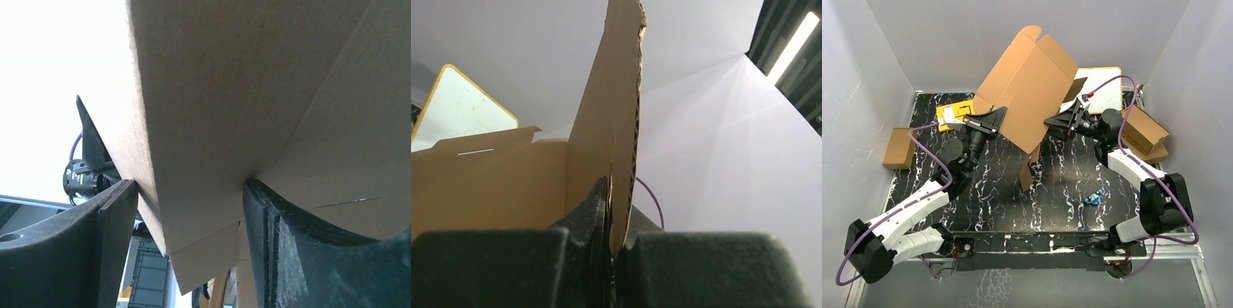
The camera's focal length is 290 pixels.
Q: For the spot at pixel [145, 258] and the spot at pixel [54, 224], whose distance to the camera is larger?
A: spot at pixel [145, 258]
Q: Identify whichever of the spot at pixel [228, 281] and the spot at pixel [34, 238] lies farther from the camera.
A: spot at pixel [228, 281]
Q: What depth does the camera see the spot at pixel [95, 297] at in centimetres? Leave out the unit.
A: 10.3
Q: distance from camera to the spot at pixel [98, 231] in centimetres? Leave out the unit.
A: 10.5
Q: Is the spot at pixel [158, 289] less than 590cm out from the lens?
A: Yes
